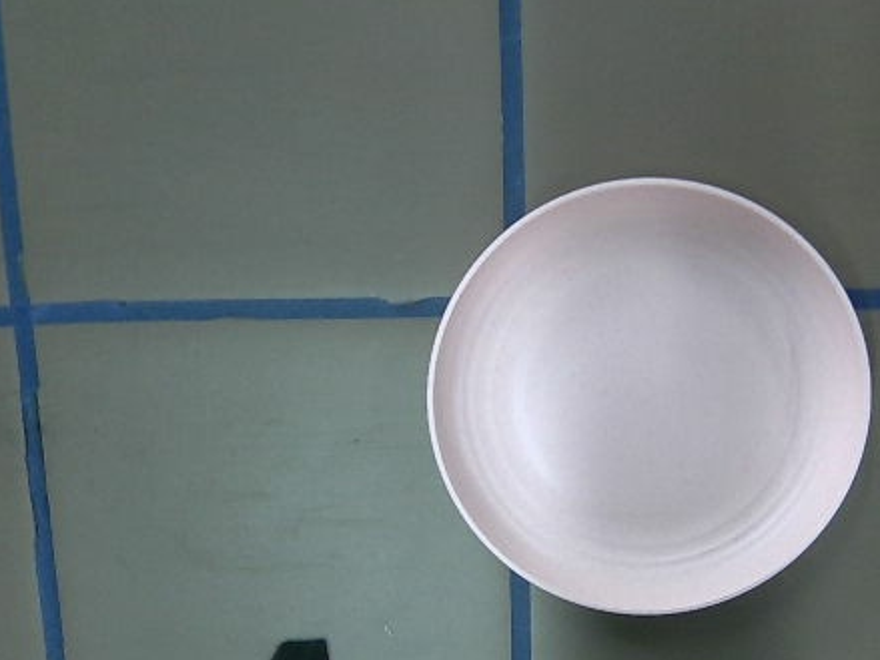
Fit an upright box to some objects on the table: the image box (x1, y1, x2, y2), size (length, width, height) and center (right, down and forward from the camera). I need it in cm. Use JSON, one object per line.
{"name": "light pink plate", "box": [429, 179, 870, 614], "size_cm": [19.4, 19.2, 2.4], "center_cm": [9.4, 3.3, 42.8]}

